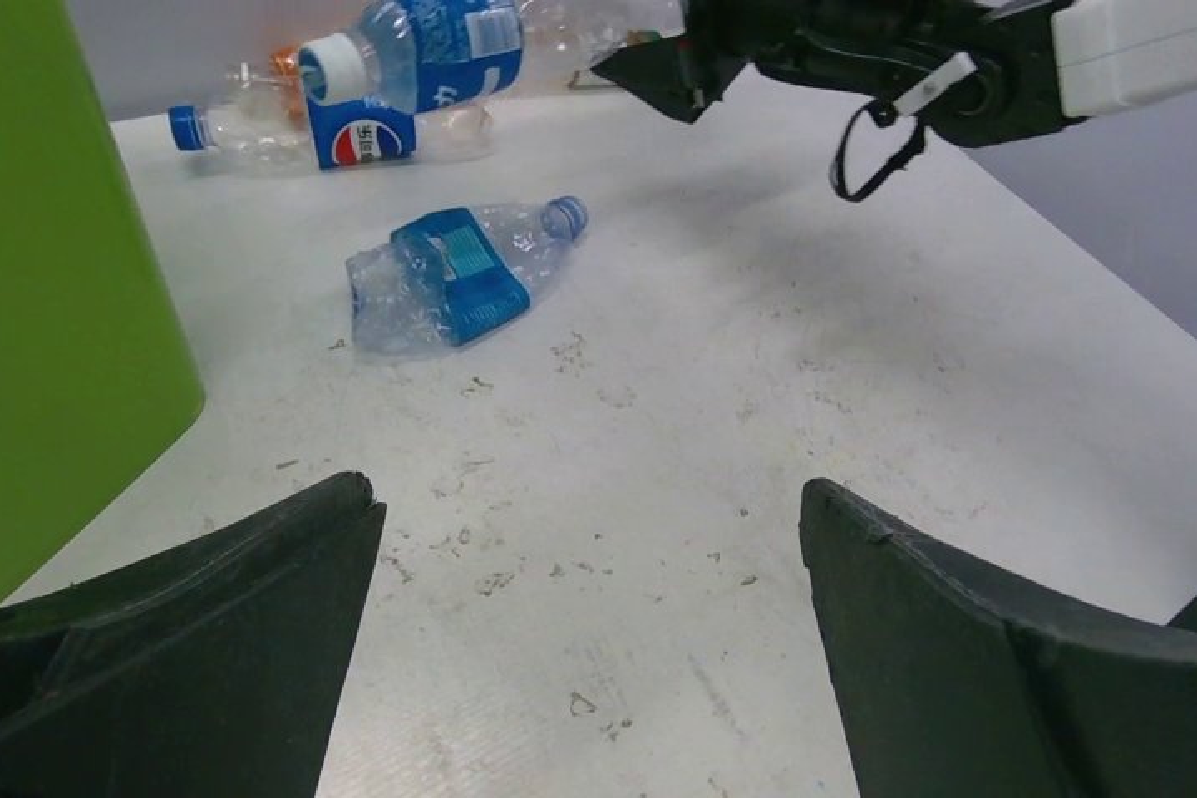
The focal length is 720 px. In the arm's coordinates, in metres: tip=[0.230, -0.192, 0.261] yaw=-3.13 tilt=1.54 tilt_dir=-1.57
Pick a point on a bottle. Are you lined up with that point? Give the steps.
Bottle: pixel (464, 266)
Going straight down, the gripper lands at: (505, 753)
Offset right in the image ~ -0.059 m
Offset up in the image ~ 0.295 m
Image right, in the arm's axes = (cos(yaw), sin(yaw)) = (cos(-3.13), sin(-3.13)) = (-1.000, -0.012)
Image up, in the arm's axes = (-sin(yaw), cos(yaw)) = (0.012, -1.000)
Move = offset right * image right + offset up * image up = -0.059 * (-1.000, -0.012) + 0.295 * (0.012, -1.000) = (0.063, -0.294) m
Goal = tip + move = (0.230, -0.192) + (0.063, -0.294) = (0.293, -0.486) m
Length of the move = sqrt(0.063**2 + (-0.294)**2) = 0.301 m
Lined up (within 0.02 m)? 0.301 >= 0.02, so no
